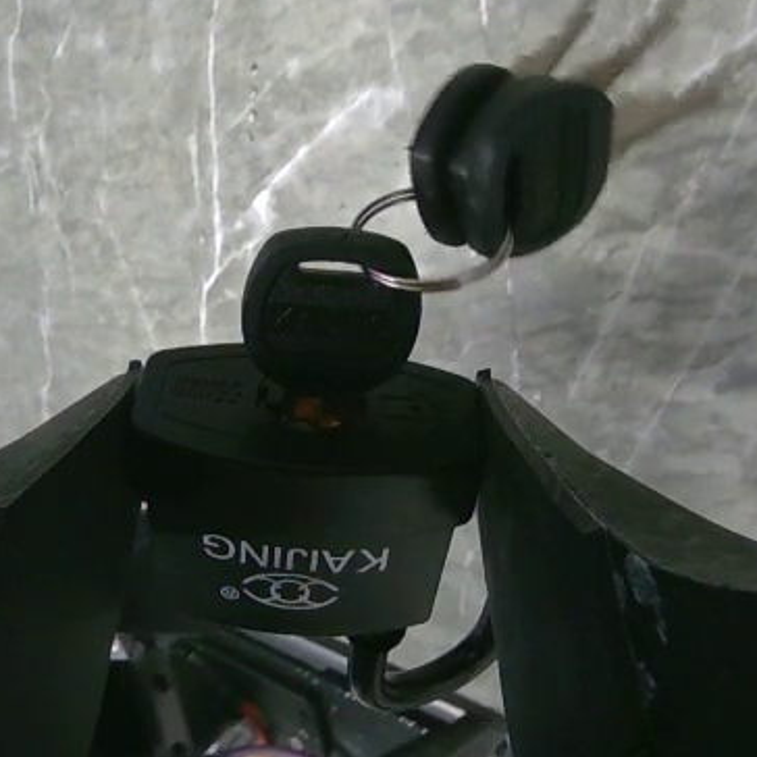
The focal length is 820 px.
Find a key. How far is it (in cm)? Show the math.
Position in the image: (325, 312)
Edges: (242, 311), (421, 311)
Size in the image = 421 - 242 = 179 px
True size ≈ 2.8 cm
Depth = focal length · true size / size in the image = 820 · 2.8 / 179 = 12.8 cm
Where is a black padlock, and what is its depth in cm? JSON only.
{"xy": [304, 510], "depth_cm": 12.9}
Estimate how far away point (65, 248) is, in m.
0.459
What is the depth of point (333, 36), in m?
0.295
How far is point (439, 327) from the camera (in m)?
0.324
